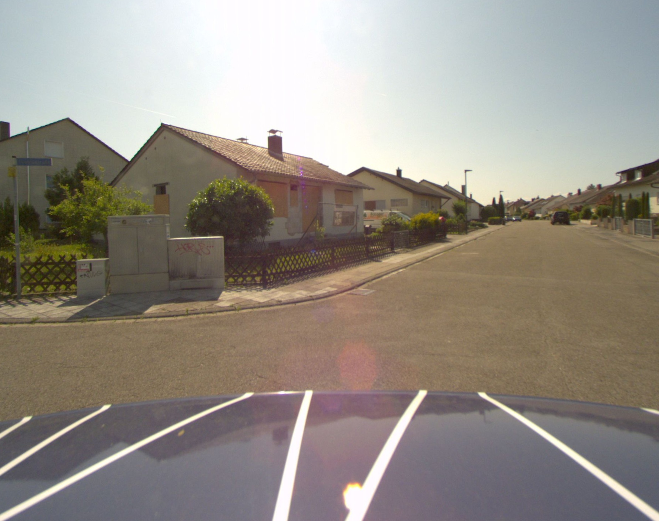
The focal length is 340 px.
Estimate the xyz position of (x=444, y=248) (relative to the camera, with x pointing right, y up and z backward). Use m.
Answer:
(5.70, 0.64, -17.26)

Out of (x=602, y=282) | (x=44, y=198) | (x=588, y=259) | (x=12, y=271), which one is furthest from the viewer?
(x=44, y=198)

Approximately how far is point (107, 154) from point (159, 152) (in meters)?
18.1

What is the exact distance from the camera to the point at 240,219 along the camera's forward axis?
33.1ft

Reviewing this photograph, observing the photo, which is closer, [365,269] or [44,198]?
[365,269]

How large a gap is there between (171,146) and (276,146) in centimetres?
672

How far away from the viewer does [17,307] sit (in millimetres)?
6381

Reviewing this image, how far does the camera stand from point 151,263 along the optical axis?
22.1 ft

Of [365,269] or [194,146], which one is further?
[194,146]

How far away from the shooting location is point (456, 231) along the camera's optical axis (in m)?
30.8

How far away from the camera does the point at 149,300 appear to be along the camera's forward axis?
6781 millimetres

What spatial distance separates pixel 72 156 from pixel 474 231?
1416 inches

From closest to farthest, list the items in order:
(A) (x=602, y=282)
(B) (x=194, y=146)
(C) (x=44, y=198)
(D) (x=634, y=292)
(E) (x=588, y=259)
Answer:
(D) (x=634, y=292) → (A) (x=602, y=282) → (E) (x=588, y=259) → (B) (x=194, y=146) → (C) (x=44, y=198)

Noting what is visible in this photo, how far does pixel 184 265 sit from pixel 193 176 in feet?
28.7

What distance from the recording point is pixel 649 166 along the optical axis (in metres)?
41.9

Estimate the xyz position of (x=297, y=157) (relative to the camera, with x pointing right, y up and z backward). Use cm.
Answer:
(-239, 751, -2370)

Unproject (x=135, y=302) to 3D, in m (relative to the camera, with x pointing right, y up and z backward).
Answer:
(-3.87, -0.83, -6.61)

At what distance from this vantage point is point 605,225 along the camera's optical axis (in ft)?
110

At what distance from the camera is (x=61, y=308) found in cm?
630

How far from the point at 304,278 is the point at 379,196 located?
2671 cm

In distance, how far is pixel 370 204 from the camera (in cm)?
3472

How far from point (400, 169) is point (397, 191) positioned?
8.92 m

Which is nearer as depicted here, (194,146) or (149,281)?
(149,281)
